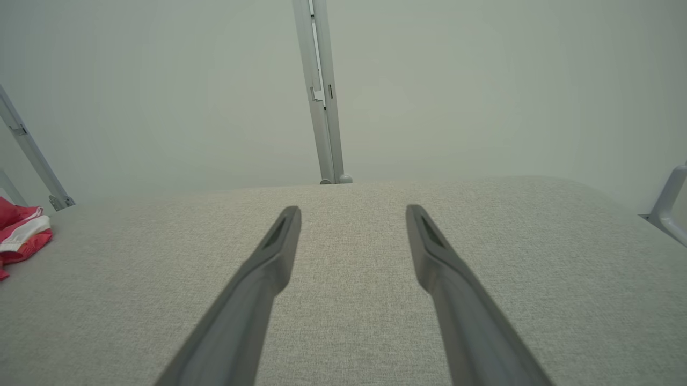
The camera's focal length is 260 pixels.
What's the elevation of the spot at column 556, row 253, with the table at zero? 0 mm
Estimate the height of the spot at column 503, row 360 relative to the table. 153 mm
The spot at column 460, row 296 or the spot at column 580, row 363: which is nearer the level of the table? the spot at column 580, row 363
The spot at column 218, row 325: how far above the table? 161 mm
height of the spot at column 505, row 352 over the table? 154 mm
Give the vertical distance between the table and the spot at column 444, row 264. 154 mm
